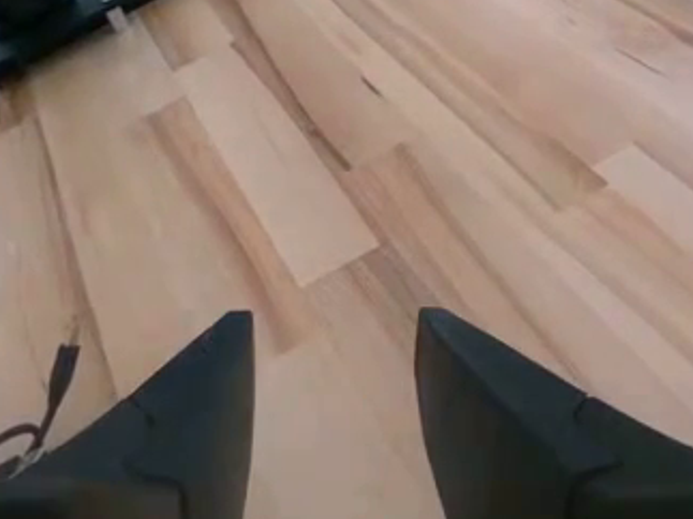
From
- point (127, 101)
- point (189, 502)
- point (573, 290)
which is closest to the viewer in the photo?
point (189, 502)

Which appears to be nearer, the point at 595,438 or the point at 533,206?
the point at 595,438

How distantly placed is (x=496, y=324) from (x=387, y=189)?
3.52 inches

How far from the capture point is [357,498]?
25.2 centimetres

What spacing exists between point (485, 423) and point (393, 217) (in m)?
0.246

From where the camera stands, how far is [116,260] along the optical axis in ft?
1.137

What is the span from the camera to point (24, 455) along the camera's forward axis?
0.285 meters

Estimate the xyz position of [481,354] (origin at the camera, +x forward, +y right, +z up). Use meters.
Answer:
(0.090, 0.017, -0.012)

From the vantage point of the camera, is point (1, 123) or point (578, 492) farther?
point (1, 123)

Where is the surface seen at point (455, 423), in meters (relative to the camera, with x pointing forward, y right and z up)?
(0.091, 0.014, -0.021)

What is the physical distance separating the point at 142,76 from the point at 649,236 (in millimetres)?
317

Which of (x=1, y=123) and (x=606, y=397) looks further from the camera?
(x=1, y=123)

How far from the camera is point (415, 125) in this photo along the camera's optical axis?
35.9cm

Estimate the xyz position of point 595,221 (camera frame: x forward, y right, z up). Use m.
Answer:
(0.301, 0.103, 0.016)

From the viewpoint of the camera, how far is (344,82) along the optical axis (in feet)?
1.285

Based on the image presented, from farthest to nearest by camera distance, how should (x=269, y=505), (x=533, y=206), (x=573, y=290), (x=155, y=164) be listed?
1. (x=155, y=164)
2. (x=533, y=206)
3. (x=573, y=290)
4. (x=269, y=505)

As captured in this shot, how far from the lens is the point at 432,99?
367 millimetres

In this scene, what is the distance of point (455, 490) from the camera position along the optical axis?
9.2cm

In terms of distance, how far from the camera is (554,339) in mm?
273

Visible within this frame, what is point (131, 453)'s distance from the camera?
6.1 centimetres

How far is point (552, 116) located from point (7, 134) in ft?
1.108

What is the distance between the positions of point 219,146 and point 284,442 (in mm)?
180

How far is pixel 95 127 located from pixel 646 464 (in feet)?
1.352
